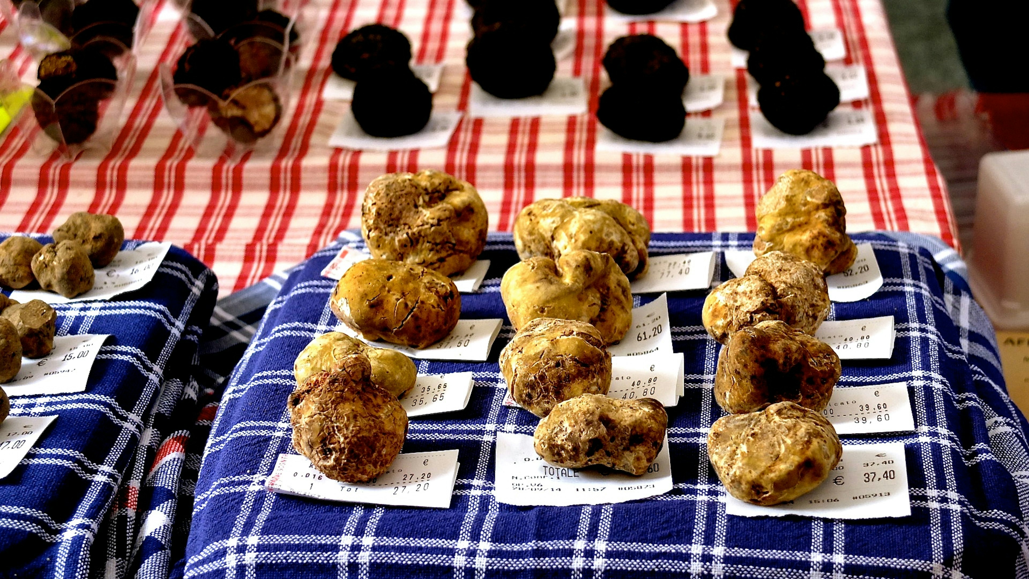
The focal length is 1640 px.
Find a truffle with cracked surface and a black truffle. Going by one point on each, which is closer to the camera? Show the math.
Truffle with cracked surface: at (603, 433), depth ≈ 47.3 cm
Black truffle: at (509, 65), depth ≈ 77.8 cm
Compare the depths: 47.3 < 77.8
Closer: truffle with cracked surface
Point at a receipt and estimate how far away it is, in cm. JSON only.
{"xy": [380, 489], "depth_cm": 48.6}
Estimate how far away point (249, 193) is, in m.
0.760
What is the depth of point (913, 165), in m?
0.729
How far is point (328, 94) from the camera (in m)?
0.820
